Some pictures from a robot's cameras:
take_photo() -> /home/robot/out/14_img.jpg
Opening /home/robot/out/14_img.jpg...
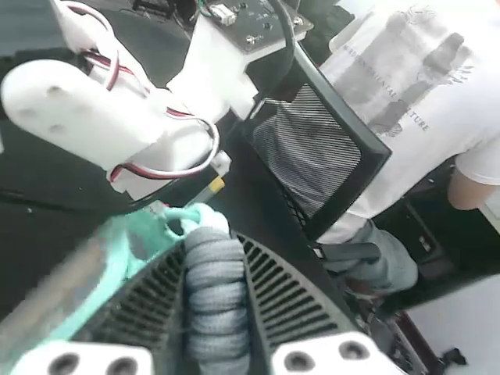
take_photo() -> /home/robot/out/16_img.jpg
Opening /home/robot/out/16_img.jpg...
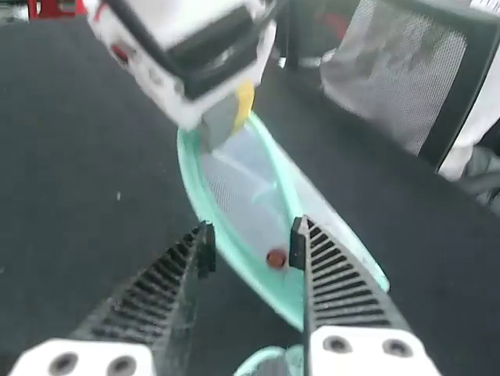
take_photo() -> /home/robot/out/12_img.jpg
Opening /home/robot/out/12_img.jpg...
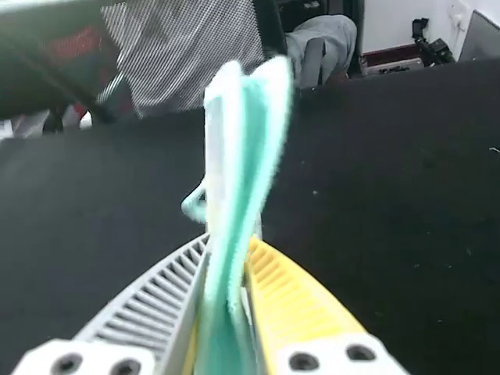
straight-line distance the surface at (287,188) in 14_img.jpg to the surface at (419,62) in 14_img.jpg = 31.6 cm
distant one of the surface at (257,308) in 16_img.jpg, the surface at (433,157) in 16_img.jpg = The surface at (433,157) in 16_img.jpg
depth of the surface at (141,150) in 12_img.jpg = 50.2 cm
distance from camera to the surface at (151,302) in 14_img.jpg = 9.6 cm
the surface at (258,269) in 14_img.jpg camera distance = 11.0 cm
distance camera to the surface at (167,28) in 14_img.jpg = 73.1 cm
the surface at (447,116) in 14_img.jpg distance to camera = 58.2 cm
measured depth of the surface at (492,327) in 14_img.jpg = 125.6 cm
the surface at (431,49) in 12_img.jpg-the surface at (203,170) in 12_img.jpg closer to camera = The surface at (203,170) in 12_img.jpg
